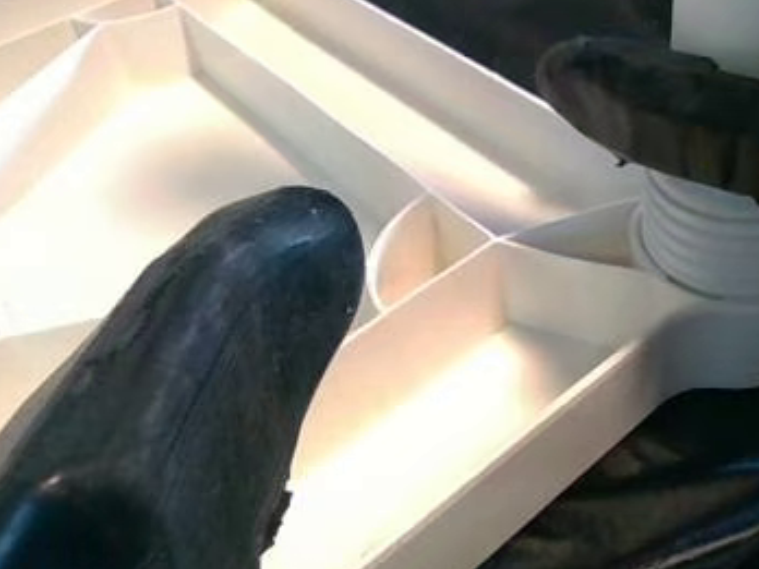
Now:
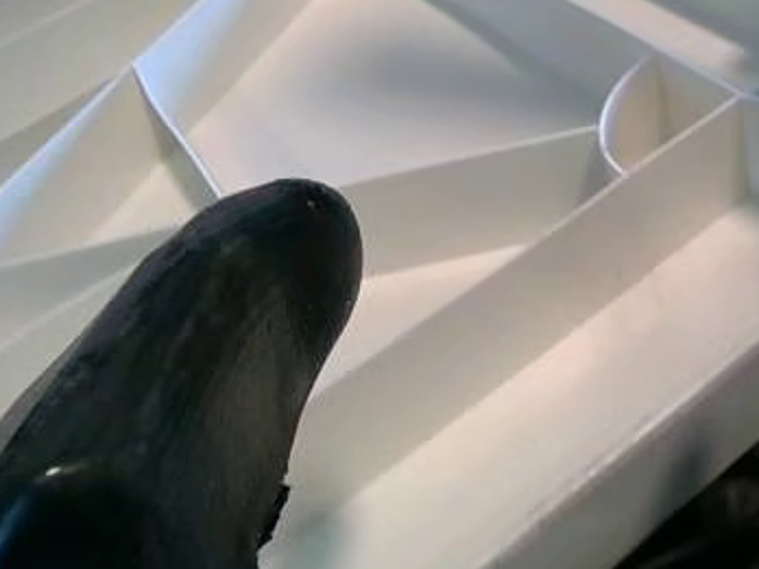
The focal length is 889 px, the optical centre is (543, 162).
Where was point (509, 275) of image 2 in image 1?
hidden
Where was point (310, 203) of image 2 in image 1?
on the gripper
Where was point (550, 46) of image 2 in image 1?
[340, 176]
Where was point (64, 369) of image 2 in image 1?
on the gripper
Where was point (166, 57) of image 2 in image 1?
out of view
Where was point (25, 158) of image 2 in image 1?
out of view
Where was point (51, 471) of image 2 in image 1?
on the gripper
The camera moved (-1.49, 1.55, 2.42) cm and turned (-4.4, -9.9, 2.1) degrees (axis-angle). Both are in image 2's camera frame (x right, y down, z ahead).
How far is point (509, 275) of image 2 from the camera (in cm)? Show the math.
Match in image 1: hidden, so can't triangulate
Estimated depth ≈ 16.0 cm
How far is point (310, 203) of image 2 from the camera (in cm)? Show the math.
Match in image 1: it moves with the camera, so can't triangulate
Estimated depth ≈ 9.3 cm
